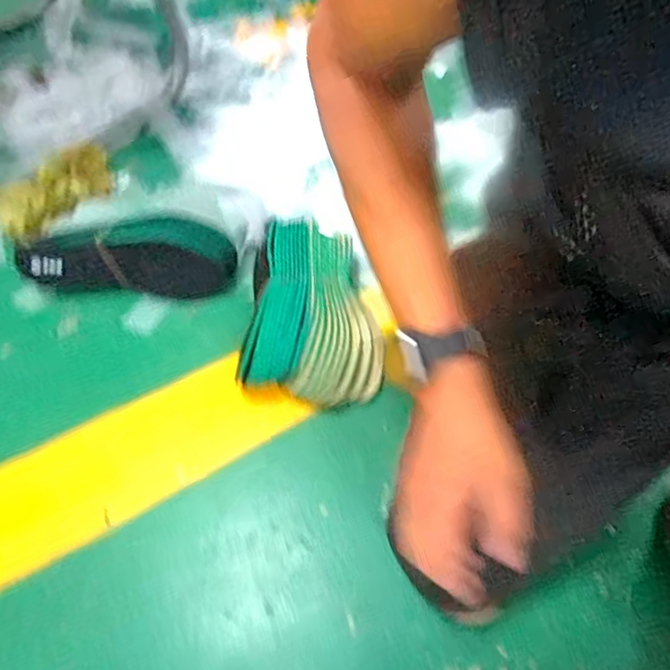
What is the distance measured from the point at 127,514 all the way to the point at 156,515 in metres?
0.058

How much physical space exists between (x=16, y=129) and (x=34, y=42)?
0.972 feet

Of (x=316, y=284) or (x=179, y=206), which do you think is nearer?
(x=316, y=284)

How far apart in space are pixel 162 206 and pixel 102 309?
0.168m

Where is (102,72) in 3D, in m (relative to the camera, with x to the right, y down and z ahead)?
(-0.439, -0.499, 1.071)

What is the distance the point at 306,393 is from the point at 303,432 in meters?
0.079

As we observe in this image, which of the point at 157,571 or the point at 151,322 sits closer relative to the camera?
the point at 157,571

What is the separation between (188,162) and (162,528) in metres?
0.581

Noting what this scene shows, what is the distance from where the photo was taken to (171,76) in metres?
1.036

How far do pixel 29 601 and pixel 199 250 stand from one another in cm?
46.5

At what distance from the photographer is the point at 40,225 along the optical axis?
754 millimetres

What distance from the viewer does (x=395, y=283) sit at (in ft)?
1.167

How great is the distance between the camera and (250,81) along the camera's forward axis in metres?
1.039

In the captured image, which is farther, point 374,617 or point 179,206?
point 179,206

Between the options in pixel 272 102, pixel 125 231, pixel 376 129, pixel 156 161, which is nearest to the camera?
pixel 376 129

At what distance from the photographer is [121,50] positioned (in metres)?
1.117

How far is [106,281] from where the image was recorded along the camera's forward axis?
0.737m

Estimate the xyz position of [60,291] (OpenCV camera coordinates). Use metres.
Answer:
(-0.368, -0.055, 0.731)

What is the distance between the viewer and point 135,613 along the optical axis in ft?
1.815

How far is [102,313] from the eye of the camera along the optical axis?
2.351ft

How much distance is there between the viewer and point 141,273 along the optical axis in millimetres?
720

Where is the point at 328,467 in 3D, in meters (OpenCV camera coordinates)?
(-0.007, 0.170, 0.632)

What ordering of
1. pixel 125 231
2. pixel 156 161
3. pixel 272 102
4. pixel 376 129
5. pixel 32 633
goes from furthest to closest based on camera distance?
1. pixel 272 102
2. pixel 156 161
3. pixel 125 231
4. pixel 32 633
5. pixel 376 129
